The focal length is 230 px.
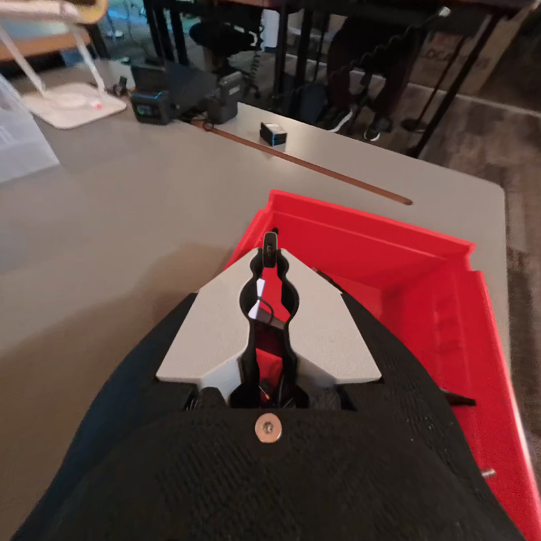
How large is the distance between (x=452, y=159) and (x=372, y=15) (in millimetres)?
1288

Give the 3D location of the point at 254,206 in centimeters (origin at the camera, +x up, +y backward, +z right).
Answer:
(10.9, -38.9, -2.8)

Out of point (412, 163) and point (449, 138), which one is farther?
point (449, 138)

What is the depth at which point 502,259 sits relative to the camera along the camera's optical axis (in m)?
0.35

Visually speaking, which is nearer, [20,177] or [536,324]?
[20,177]

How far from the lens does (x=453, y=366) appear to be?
0.613ft

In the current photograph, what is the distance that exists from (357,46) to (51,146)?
6.008 ft

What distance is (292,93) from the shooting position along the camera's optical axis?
67.07 inches

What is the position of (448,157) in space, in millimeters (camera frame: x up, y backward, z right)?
(936, -1883, 1479)

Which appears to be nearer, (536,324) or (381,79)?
(536,324)

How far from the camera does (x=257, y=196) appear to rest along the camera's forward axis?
1.330 feet

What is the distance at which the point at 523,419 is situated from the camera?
829mm

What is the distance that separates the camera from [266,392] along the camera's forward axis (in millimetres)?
223

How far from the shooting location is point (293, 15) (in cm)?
304.6

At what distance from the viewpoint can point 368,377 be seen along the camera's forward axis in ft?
0.21

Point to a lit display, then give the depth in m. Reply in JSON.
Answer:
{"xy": [148, 109], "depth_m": 0.505}

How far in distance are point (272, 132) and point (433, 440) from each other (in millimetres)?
548

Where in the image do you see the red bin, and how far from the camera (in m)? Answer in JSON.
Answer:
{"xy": [410, 257], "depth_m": 0.250}

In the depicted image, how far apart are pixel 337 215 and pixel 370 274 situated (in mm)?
97
